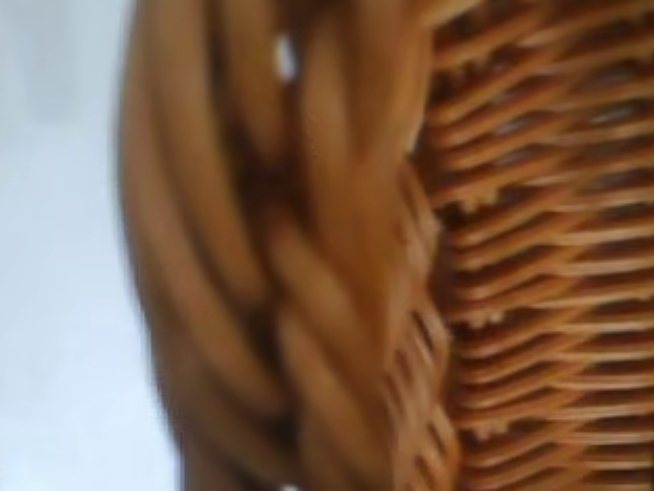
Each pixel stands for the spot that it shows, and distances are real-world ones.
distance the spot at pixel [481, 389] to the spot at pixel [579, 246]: 0.03m
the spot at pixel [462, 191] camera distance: 0.15m
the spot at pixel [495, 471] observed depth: 0.17m
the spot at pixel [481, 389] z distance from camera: 0.16m
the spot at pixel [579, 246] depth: 0.15m
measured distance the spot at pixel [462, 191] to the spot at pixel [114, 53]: 0.05m
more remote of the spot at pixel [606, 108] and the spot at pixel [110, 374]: the spot at pixel [110, 374]
